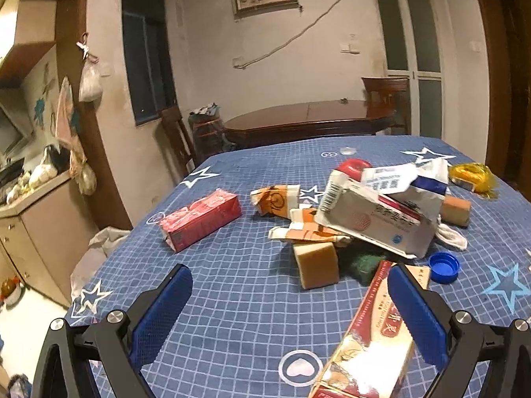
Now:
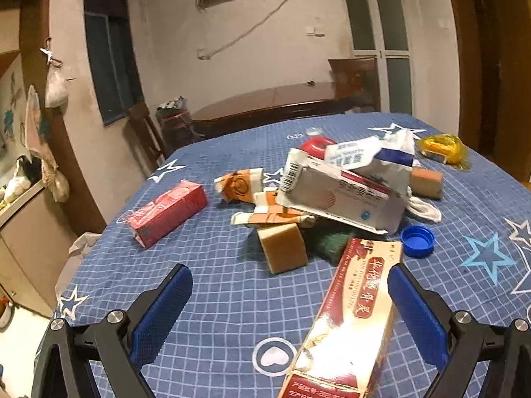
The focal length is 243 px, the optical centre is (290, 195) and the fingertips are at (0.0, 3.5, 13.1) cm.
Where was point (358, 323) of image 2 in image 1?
[384, 342]
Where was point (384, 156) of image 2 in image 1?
[419, 183]
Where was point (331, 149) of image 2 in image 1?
[368, 172]
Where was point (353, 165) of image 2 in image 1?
[389, 190]
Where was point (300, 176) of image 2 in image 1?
[340, 197]
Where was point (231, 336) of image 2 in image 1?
[260, 345]
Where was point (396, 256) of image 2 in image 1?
[424, 280]
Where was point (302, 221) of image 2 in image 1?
[338, 240]
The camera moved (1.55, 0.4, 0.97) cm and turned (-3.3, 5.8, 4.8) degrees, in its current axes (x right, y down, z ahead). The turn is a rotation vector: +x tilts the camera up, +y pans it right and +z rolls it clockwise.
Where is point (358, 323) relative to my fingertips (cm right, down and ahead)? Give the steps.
Match in image 1: (384, 342)
Lens distortion: too large to triangulate
Depth ≈ 15.3 cm
Right of the camera ≈ 4.9 cm
Down from the camera ≈ 9.3 cm
From the fingertips = (right, down, depth) - fingertips = (4.9, 9.3, 15.3) - (0.0, 3.5, 13.1) = (4.9, 5.8, 2.2) cm
Between the fingers? no
